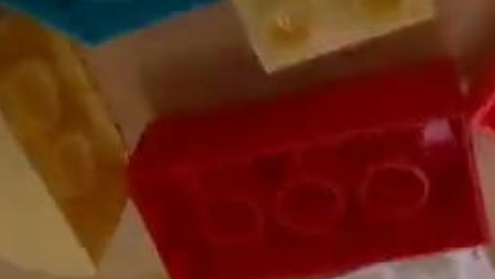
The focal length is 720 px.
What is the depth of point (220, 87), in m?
0.150
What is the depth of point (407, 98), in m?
0.134
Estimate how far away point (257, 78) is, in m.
0.149
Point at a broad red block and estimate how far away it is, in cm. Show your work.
Position in the image: (350, 172)
Endpoints: (142, 214), (470, 149)
Apparent span = sqrt((470 - 142)^2 + (214 - 149)^2) = 334 px
Actual span: about 6.3 cm
Depth = focal length * actual span / apparent span = 720 * 6.3 / 334 = 13.6 cm
